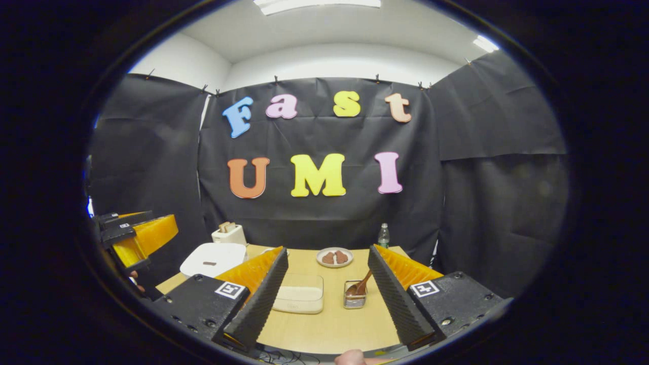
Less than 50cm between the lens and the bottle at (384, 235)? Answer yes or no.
No.
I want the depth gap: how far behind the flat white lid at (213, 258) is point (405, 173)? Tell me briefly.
Looks like 58.9cm.
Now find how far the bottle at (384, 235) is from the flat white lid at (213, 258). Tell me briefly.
Straight line: 79.4cm.
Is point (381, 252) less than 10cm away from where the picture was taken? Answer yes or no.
No.
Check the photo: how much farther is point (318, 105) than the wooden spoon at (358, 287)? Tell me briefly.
Something like 60.4cm.
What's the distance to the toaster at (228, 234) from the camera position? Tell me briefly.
Around 74.0cm.
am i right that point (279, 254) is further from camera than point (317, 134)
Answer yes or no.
No.
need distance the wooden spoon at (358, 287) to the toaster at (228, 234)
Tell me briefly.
Roughly 72.0cm.
